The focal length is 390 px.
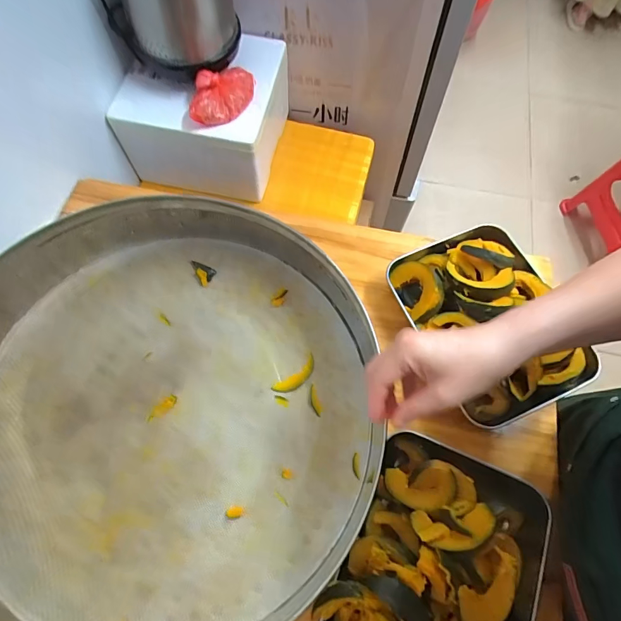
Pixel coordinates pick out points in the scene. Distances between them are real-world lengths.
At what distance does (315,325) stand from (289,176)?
41.6 cm

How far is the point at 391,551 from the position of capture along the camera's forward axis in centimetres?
40.0

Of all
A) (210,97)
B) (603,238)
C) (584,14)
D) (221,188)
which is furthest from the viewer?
(584,14)

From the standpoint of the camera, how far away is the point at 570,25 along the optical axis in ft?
5.80

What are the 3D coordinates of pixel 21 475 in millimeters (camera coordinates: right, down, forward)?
(-340, 195, 463)

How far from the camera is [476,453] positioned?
1.673 ft

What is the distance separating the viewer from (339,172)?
0.87 metres

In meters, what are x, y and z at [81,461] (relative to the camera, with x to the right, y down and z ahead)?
(-0.273, 0.180, 0.470)

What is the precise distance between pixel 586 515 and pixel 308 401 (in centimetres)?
31.3

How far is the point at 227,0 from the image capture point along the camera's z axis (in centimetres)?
65.2

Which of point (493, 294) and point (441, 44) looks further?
point (441, 44)

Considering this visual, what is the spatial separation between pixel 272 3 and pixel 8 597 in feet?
3.01

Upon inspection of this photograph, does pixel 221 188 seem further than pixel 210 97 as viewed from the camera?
Yes

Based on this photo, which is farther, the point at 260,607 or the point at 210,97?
the point at 210,97

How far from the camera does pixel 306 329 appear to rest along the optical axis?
0.55m

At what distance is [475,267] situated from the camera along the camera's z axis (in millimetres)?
531

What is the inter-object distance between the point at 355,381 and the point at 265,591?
255mm

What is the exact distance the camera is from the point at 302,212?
0.84 metres

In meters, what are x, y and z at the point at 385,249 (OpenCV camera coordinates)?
(0.117, -0.095, 0.614)

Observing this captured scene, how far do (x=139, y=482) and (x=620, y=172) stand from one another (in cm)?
165.2

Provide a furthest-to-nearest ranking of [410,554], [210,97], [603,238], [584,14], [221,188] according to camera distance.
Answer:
[584,14] → [603,238] → [221,188] → [210,97] → [410,554]

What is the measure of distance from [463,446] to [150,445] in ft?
1.30

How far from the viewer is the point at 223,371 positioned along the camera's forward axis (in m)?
0.52
